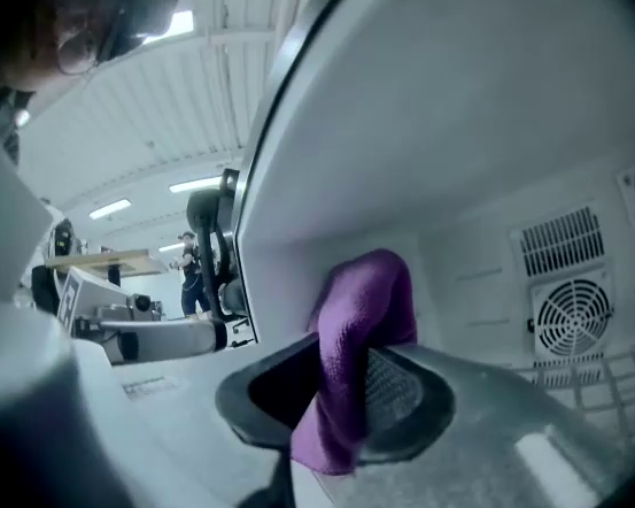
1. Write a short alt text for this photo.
A wrist camera view of a gripper with a purple cloth inside a white, fridge-like compartment, with a workshop in the background.
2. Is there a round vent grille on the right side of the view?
Yes, there is.
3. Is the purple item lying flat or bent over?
It is bent over, with its lower end hanging down.
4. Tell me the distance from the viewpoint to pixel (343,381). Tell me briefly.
It's roughly 8.2 cm from the lens.
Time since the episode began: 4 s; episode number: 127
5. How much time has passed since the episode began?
4 seconds have passed since the episode began.
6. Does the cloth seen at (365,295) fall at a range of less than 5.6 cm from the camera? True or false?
False.
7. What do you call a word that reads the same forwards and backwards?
A palindrome
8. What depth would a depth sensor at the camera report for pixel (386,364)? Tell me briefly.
6.8 cm, roughly.
